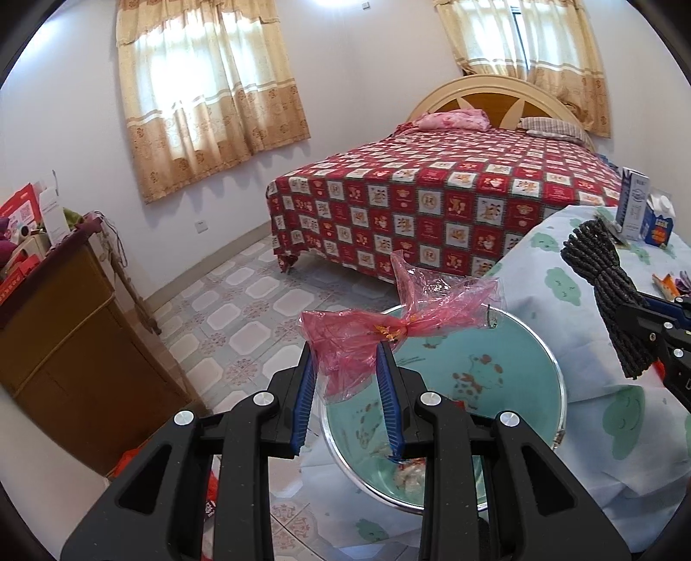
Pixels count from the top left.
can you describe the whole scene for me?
it's a bright bedroom with white walls, patterned floor tiles, gold-toned curtains and a bed under a red checked cover. in front, black gripper fingers are by a pink plastic bag and a big round pale green item with a shiny rim. a surface with a white and green patterned cloth sits on the right, and a brown wooden cabinet with stuff on top is on the left.
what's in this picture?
a bedroom seen past black gripper fingers, with a knotted pink plastic bag held up in front of a round pale green tray-like thing.
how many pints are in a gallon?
there are 8 pints in a gallon.
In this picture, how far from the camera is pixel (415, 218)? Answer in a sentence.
Looking through the camera, pixel (415, 218) is about 83.3 centimeters away.
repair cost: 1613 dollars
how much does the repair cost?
1613 dollars
